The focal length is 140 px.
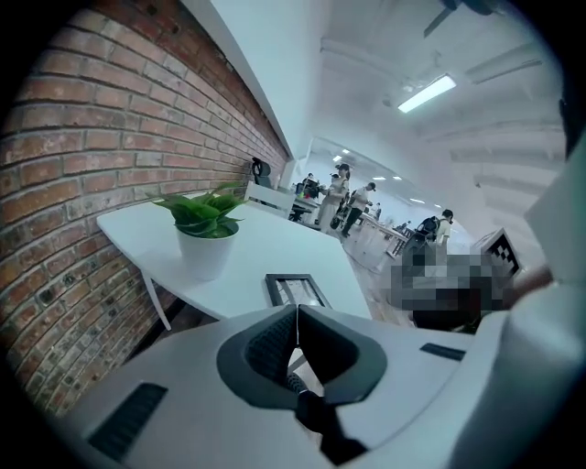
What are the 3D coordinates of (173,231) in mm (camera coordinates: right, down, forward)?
(-328, -14, 306)

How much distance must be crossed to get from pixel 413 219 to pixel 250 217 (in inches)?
202.41

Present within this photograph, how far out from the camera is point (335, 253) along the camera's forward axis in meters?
0.55

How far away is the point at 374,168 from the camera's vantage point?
11.532ft

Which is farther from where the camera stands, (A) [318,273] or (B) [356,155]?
(B) [356,155]

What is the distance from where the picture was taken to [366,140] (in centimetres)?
252.7

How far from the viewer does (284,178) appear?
2.98 metres

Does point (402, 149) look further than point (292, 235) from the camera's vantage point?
Yes

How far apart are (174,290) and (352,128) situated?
3644 millimetres

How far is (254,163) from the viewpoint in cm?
113.2

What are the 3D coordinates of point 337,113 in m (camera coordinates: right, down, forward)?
(0.913, -2.653, 2.328)

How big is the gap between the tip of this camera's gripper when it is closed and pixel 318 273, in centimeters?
28.3

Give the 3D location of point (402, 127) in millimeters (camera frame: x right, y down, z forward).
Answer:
(2444, -2477, 2187)

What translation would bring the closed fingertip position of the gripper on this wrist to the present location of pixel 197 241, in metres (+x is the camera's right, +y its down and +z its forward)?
(-0.145, -0.047, 0.063)

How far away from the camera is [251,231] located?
1.567 feet

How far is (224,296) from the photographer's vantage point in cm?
21.6

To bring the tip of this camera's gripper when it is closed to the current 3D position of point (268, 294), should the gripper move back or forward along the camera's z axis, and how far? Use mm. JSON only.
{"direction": "forward", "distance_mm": 148}

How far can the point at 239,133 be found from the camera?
81.2 centimetres

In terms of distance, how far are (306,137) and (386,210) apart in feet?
10.73

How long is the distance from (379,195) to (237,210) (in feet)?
14.84

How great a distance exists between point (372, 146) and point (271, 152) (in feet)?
7.96

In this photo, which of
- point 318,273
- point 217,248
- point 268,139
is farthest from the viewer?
point 268,139

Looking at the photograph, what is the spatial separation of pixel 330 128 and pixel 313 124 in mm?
390

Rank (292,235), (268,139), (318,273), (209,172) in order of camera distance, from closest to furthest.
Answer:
(318,273)
(292,235)
(209,172)
(268,139)

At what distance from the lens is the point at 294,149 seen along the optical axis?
2280mm

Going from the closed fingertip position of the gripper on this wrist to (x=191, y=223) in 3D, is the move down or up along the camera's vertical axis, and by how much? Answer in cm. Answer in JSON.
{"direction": "up", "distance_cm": 7.1}

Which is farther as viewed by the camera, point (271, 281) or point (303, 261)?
point (303, 261)
